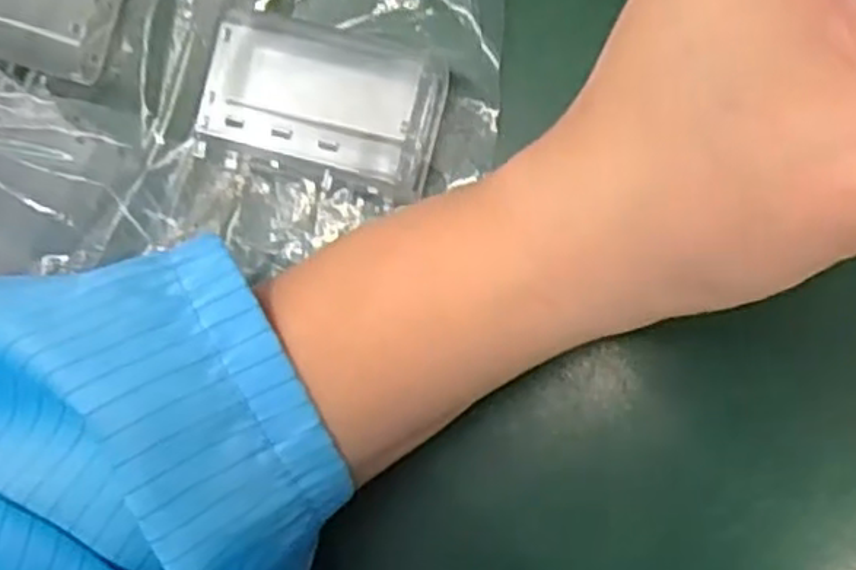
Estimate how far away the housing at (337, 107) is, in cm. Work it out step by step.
Edge pixels: (207, 71), (438, 135)
Actual size ~ 6.3 cm
Size in pixels = sqrt((438 - 207)**2 + (135 - 71)**2) = 240 px
Focal length ~ 880 px
Distance from the camera = focal length * actual size / size in pixels = 880 * 6.3 / 240 = 23.1 cm
